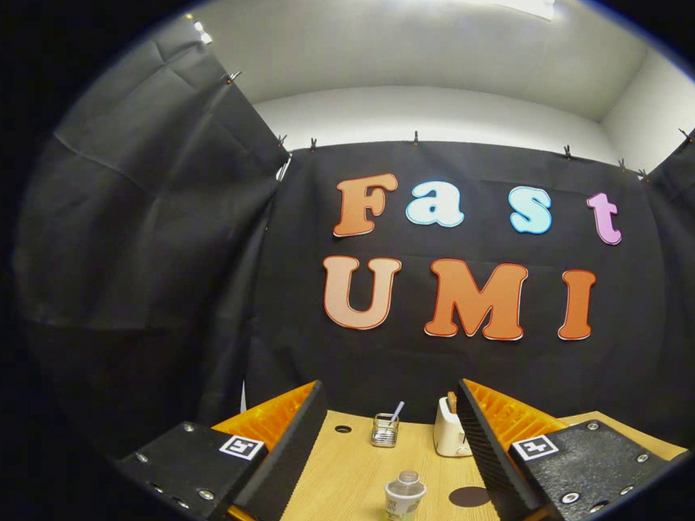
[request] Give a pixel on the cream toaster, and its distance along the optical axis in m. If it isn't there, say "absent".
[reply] (x=449, y=438), 0.43 meters
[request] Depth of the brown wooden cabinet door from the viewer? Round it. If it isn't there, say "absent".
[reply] absent
